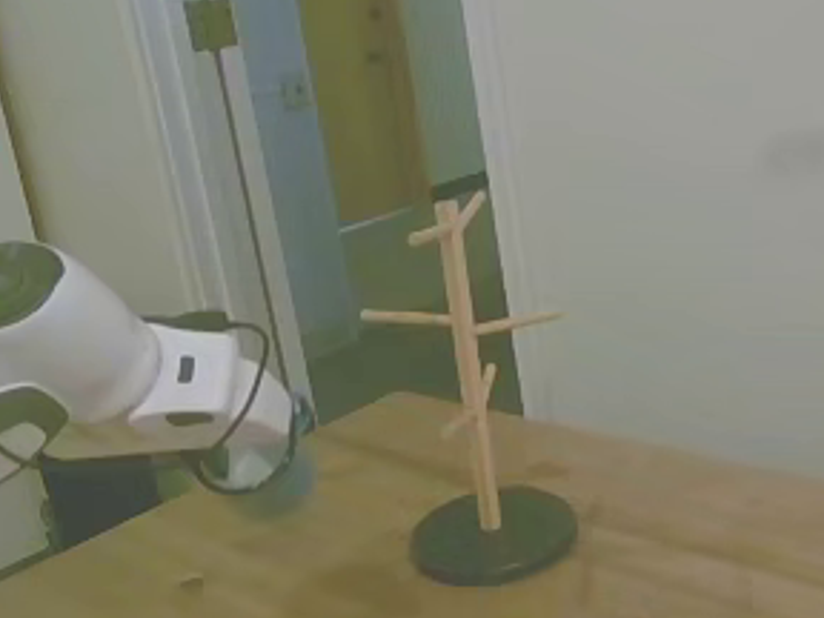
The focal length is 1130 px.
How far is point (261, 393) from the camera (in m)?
0.851
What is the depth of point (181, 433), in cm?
86.8
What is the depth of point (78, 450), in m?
0.889
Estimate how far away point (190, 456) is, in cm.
92.6
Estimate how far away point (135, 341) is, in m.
0.775
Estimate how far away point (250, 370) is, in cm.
85.1
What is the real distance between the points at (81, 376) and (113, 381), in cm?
3.1
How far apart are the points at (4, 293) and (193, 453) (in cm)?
27.2
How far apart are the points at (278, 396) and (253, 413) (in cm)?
3.9
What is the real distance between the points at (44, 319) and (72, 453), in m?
0.242
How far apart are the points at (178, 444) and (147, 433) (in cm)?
7.8
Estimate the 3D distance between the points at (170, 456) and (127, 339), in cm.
20.1
